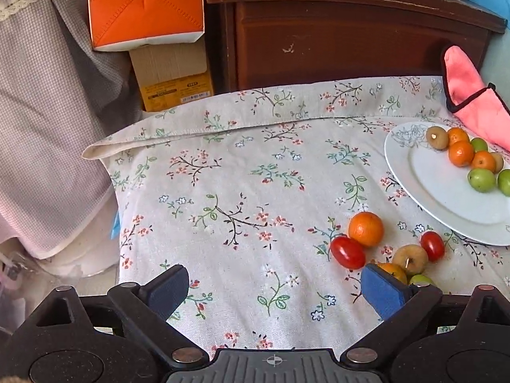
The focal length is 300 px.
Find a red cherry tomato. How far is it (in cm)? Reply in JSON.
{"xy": [347, 251], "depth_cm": 21.9}
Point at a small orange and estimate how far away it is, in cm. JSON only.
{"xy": [460, 153], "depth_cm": 29.6}
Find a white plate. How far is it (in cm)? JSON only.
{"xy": [491, 218], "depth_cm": 25.4}
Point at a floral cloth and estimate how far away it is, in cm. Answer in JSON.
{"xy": [240, 188], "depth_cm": 28.0}
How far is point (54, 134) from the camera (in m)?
0.35
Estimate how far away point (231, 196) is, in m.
0.27
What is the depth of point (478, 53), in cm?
39.8
